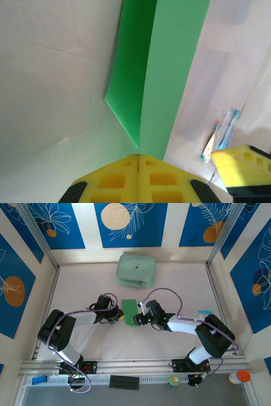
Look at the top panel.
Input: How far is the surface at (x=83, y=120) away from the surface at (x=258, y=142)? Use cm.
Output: 70.0cm
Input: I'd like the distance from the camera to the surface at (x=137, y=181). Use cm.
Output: It's about 6.3cm away.
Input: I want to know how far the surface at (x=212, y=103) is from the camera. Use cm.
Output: Roughly 27.9cm from the viewpoint.
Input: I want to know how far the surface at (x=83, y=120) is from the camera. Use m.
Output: It's about 0.095m away.
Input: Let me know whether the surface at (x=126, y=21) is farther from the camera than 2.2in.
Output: yes
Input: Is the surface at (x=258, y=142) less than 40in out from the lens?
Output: yes
